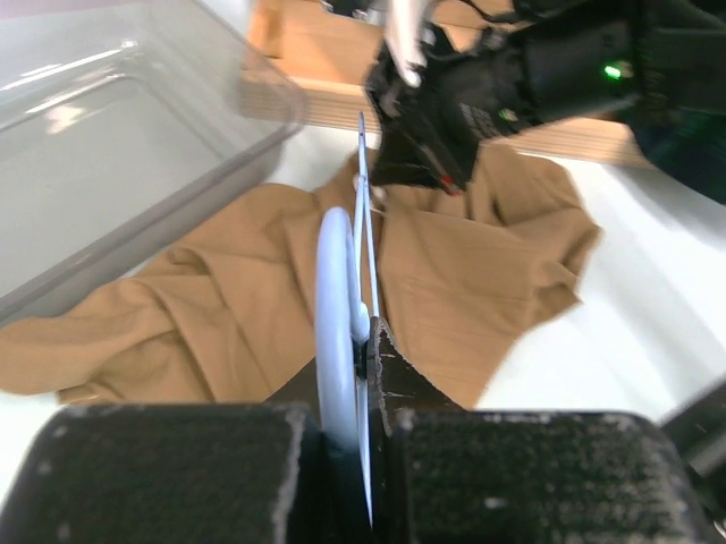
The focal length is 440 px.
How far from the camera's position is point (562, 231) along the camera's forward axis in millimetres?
414

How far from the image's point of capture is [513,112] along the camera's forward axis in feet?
0.812

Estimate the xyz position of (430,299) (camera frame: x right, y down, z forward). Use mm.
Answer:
(56, 21, 391)

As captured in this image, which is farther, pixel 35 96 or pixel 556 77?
pixel 35 96

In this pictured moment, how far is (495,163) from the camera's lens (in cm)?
45.7

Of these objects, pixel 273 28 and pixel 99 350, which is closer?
pixel 99 350

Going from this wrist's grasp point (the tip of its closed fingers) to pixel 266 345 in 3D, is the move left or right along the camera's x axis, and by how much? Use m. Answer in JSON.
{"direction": "left", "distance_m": 0.080}

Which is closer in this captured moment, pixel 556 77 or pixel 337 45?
pixel 556 77

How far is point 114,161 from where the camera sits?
44.0cm

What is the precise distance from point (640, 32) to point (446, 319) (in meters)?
0.250

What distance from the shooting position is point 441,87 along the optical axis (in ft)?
0.860

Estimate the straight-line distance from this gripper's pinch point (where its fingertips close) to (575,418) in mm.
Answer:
117

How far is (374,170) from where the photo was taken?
355mm

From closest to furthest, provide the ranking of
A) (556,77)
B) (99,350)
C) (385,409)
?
1. (385,409)
2. (556,77)
3. (99,350)

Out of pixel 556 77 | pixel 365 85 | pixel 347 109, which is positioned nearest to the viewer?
pixel 556 77

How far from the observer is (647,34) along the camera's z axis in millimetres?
188

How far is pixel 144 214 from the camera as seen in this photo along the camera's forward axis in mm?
328

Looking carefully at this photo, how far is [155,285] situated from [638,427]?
0.364 m

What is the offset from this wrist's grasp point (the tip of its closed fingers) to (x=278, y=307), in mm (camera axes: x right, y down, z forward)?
(-74, 10, 229)

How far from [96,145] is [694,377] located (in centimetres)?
65.0

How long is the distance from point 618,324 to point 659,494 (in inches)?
19.25

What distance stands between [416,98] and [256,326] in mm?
219

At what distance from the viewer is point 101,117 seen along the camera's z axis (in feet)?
1.514

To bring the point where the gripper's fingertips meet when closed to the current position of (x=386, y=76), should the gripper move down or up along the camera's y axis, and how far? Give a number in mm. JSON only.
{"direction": "up", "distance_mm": 135}

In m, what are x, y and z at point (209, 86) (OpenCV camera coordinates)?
(-0.173, -0.207, 0.482)

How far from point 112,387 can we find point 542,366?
1.207 ft

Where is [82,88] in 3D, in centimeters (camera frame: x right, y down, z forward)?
(-30.7, -20.1, 47.2)
